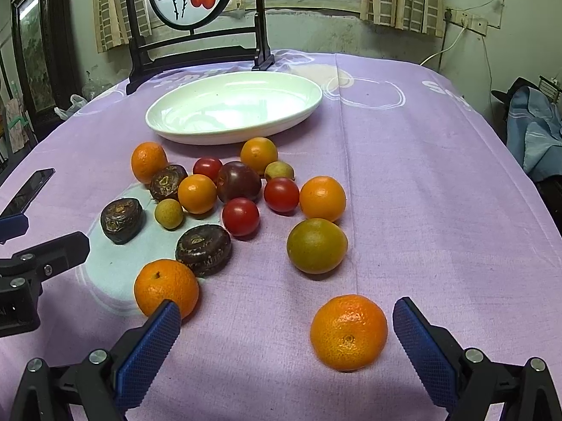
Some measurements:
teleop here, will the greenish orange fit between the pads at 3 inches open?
Yes
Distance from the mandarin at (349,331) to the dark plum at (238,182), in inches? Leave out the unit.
5.6
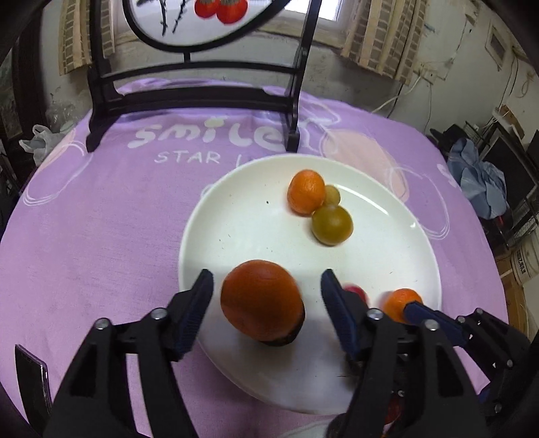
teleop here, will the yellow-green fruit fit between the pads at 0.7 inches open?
No
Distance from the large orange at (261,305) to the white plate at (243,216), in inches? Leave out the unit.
4.8
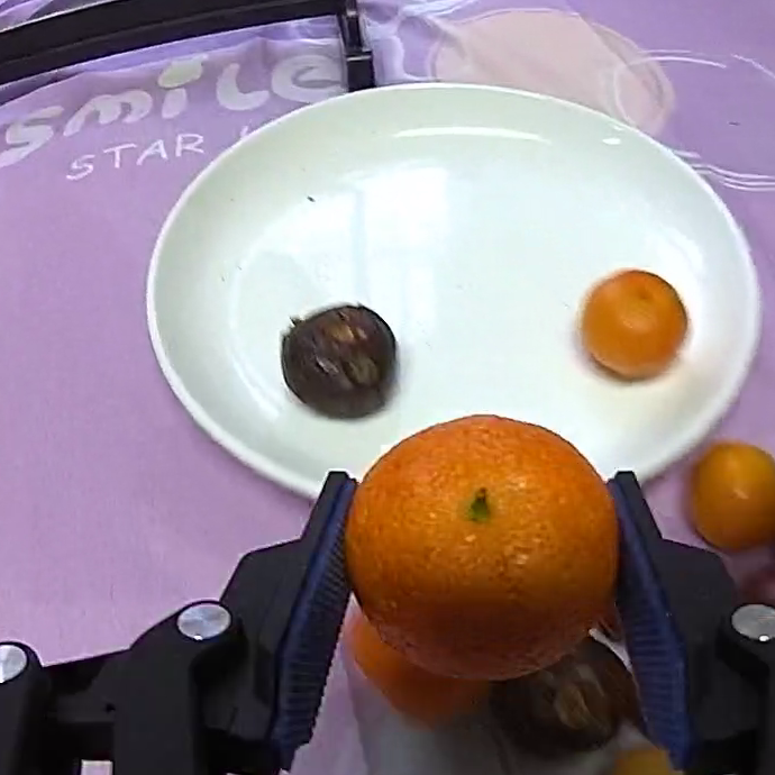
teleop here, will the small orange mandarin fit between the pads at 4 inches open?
Yes
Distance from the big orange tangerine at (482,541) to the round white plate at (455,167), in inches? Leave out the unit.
11.2
